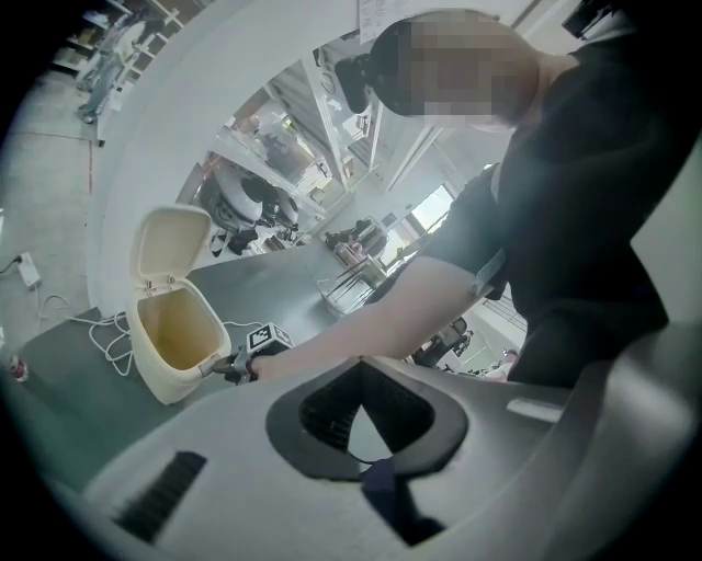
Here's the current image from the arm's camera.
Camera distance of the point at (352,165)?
In camera coordinates, the point at (352,165) has a depth of 149.7 centimetres.
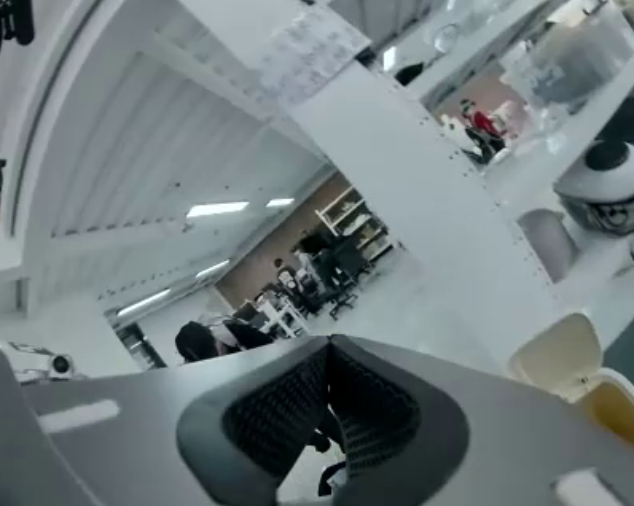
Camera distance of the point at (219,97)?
In camera coordinates, the point at (219,97) has a depth of 193.9 centimetres.
